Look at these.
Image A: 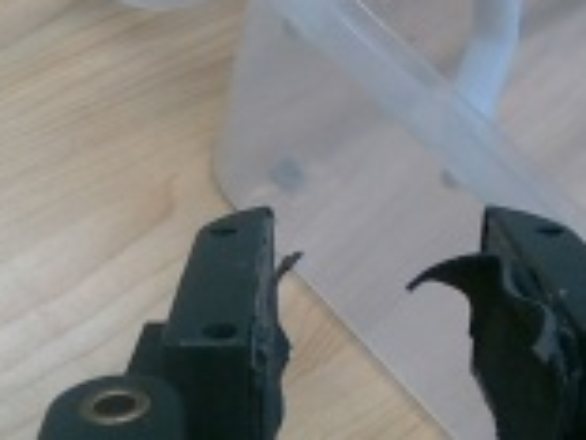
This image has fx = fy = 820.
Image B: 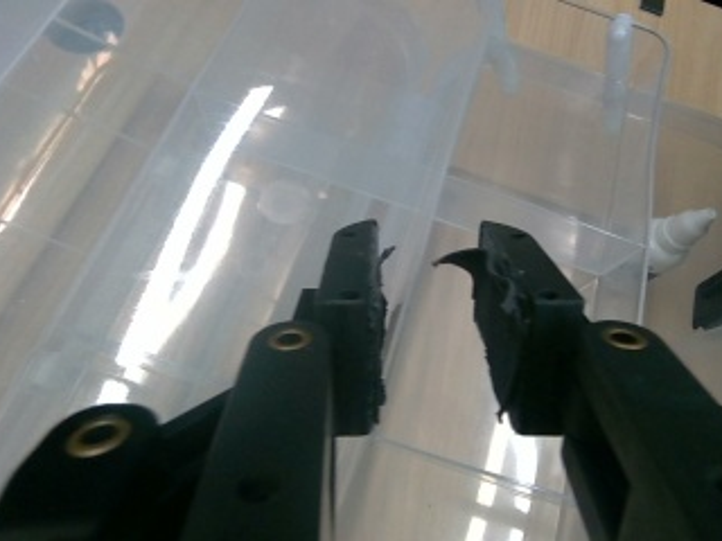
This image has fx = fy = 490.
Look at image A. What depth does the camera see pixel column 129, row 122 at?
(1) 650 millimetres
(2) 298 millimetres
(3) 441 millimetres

(2) 298 millimetres

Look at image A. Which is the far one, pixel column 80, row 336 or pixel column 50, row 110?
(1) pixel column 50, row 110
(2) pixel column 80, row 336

(1) pixel column 50, row 110

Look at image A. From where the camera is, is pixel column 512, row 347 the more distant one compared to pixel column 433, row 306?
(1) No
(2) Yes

(1) No

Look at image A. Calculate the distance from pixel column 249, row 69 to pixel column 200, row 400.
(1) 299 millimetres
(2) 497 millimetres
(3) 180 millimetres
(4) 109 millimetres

(3) 180 millimetres

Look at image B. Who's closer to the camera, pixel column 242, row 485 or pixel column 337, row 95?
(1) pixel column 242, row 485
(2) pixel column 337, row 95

(1) pixel column 242, row 485

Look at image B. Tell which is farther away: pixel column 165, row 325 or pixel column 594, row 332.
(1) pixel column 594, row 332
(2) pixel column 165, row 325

(2) pixel column 165, row 325

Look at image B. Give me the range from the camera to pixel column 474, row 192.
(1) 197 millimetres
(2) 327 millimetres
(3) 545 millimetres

(2) 327 millimetres

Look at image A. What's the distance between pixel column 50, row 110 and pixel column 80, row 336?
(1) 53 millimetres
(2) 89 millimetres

(2) 89 millimetres

